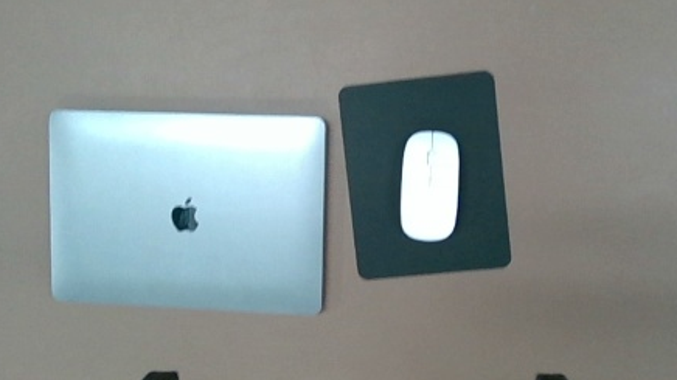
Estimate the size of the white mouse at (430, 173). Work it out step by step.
Physical span: about 11.4 cm
Edge pixels: (430, 131), (430, 241)
Span in pixels = 241 - 131 = 110 px
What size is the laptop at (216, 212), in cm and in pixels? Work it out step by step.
Physical span: about 30.4 cm
Edge pixels: (50, 208), (324, 216)
Span in pixels = sqrt((324 - 50)^2 + (216 - 208)^2) = 274 px
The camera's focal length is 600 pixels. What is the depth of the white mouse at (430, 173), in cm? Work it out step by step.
Depth = focal length * physical span / span in pixels = 600 * 11.4 / 110 = 62.2 cm
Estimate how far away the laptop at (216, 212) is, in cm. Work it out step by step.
Depth = focal length * physical span / span in pixels = 600 * 30.4 / 274 = 66.6 cm
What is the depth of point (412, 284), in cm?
64.6
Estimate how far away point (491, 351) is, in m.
0.645
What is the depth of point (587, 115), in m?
0.623
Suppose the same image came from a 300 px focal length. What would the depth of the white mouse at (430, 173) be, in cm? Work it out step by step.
Depth = focal length * physical span / span in pixels = 300 * 11.4 / 110 = 31.1 cm
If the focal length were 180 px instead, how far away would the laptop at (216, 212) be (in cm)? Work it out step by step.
Depth = focal length * physical span / span in pixels = 180 * 30.4 / 274 = 20.0 cm
